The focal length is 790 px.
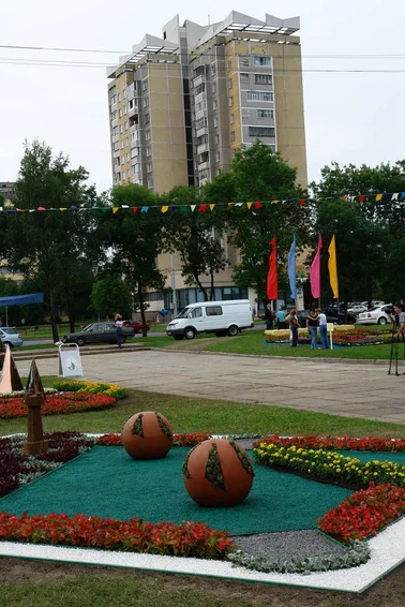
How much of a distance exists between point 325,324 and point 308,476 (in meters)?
21.1

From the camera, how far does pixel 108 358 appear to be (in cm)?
3331

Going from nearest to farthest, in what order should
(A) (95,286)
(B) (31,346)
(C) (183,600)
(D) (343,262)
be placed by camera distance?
(C) (183,600), (B) (31,346), (D) (343,262), (A) (95,286)

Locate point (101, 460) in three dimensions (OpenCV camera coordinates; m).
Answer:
(-1.25, 1.94, 9.83)

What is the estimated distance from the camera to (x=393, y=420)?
12.1 metres

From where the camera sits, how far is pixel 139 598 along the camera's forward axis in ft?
16.0

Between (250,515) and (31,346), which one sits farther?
(31,346)

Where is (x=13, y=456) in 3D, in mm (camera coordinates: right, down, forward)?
(-2370, 1914, 9946)

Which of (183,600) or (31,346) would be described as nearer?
(183,600)

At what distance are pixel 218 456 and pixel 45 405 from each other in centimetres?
913

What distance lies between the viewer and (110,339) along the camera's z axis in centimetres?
4433

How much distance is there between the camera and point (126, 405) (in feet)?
51.9

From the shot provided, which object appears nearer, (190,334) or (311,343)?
(311,343)

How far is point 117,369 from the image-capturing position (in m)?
26.6

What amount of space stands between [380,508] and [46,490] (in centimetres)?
347

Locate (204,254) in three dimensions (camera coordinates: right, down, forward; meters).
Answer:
(0.12, -3.74, 60.76)

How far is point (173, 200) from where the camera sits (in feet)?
192

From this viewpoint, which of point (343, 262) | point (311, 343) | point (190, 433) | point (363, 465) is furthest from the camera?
point (343, 262)

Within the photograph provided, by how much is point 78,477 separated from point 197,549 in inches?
131

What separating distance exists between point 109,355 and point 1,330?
36.2ft

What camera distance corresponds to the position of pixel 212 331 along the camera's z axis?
45016 millimetres

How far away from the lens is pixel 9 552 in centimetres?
606

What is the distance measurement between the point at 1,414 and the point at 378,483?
917 cm
